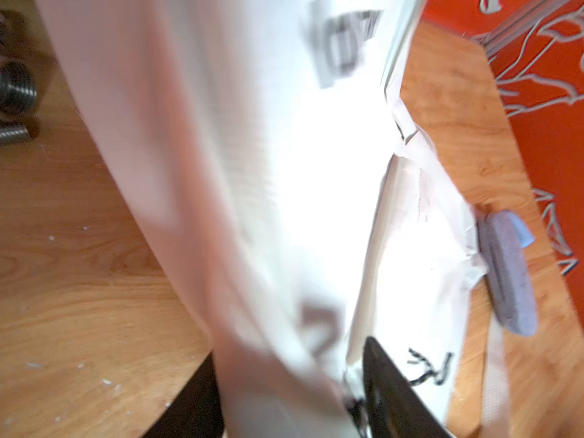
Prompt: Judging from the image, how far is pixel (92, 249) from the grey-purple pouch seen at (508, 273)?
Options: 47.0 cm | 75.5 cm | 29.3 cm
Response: 47.0 cm

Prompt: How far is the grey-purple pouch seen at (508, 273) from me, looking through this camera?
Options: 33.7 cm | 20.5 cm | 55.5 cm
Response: 33.7 cm

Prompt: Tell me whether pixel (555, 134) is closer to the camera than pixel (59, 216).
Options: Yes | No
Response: No

